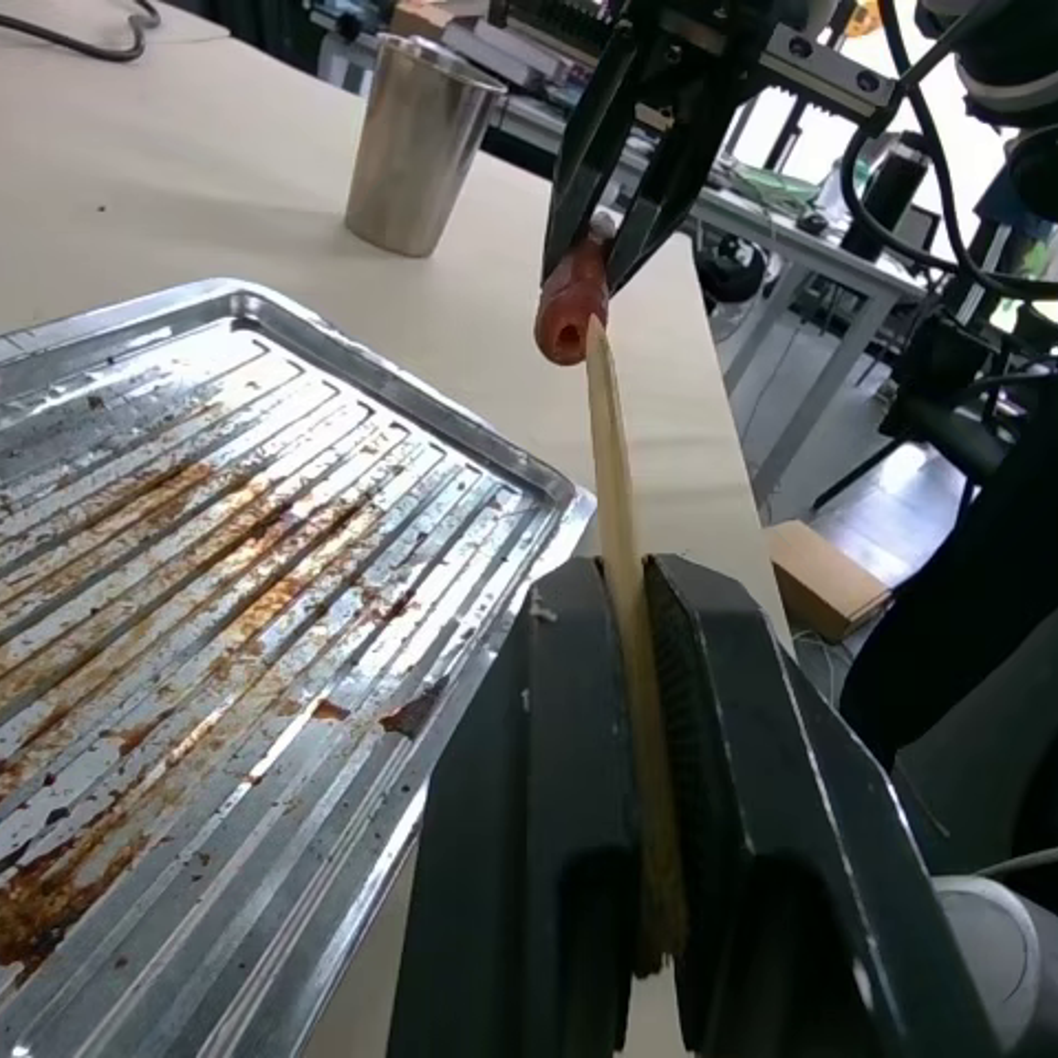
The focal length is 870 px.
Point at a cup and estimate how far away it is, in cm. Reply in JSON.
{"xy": [419, 146], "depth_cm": 42.9}
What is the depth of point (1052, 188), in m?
0.34
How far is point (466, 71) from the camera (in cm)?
43.3
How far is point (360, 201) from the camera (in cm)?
44.8
